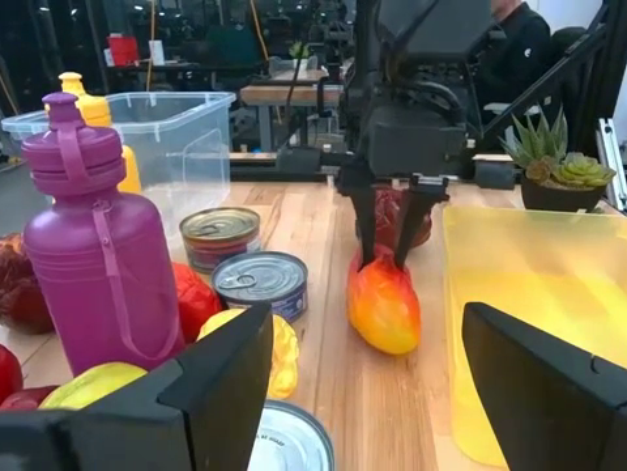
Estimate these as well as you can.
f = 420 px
### Does the purple bottle located at (92, 249) lie beyond 4 inches of the camera? Yes or no?
yes

### Find the distance between the surface at (395, 274) and the camera. Answer in inches.
13.2 inches

### Determine whether the surface at (431, 452) or the surface at (15, 200) is closer to the camera.
the surface at (431, 452)

### Can you tell how far the surface at (235, 175) is from the camera (inches)?
28.8 inches

### I'm trying to figure out if the surface at (158, 319) or the surface at (81, 21) is closer to the camera. Which?
the surface at (158, 319)

